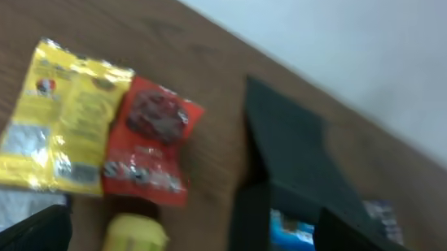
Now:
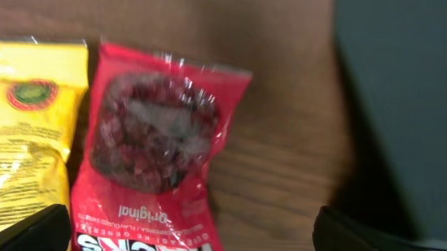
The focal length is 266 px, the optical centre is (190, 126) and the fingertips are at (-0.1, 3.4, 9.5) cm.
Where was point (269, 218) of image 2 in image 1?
[203, 187]
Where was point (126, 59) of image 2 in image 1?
[147, 85]
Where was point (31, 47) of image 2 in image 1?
[103, 64]
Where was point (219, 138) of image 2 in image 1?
[187, 132]
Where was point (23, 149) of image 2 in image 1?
[98, 105]
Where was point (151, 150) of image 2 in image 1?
[157, 126]
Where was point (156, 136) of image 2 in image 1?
[160, 121]
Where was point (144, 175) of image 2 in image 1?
[152, 134]
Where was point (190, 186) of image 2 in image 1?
[171, 149]
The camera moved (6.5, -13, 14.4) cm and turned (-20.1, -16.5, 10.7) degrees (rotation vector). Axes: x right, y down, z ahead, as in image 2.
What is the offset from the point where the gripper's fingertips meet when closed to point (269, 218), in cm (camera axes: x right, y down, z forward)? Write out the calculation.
In image 1: (203, 187)
Lens distortion: small
Corrected for the turn = (203, 187) rotated by (20.1, 16.5, -10.7) degrees = (286, 82)
Parallax in y = 82 - 218 = -136 px
Pixels from centre = 82 - 126 = -44 px
Depth = (focal length × move down - pixels from centre × move ahead) / parallax = (266 × (-13) - (-44) × 14.4) / (-136) = (-3458 - (-633.6)) / (-136) = -2824.4 / (-136) = 20.8 cm
Right of the camera = (x - centre x) × depth / focal length = (269 - 190) × 20.8 / 266 = 6.2 cm
Down from the camera = (y - centre y) × depth / focal length = (218 - 126) × 20.8 / 266 = 7.2 cm
Offset = (right, down, depth) - fingertips = (6.2, 7.2, 20.8) - (-0.1, 3.4, 9.5) = (6.3, 3.8, 11.3) cm
If I closed now, would that point be between the fingertips? no
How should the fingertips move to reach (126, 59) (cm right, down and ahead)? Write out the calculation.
In image 1: (147, 85)
Lens distortion: small
Corrected for the turn = (147, 85) rotated by (20.1, 16.5, -10.7) degrees = (207, -17)
Parallax in x = 207 - 126 = 81 px
Pixels from centre = 207 - 190 = 17 px
Depth = (focal length × move right - pixels from centre × move ahead) / parallax = (266 × 6.5 - 17 × 14.4) / 81 = (1729 - 244.8) / 81 = 1484.2 / 81 = 18.3 cm
Right of the camera = (x - centre x) × depth / focal length = (126 - 190) × 18.3 / 266 = -4.4 cm
Down from the camera = (y - centre y) × depth / focal length = (59 - 126) × 18.3 / 266 = -4.6 cm
Offset = (right, down, depth) - fingertips = (-4.4, -4.6, 18.3) - (-0.1, 3.4, 9.5) = (-4.3, -8.0, 8.8) cm
If I closed now, would that point be between the fingertips? no
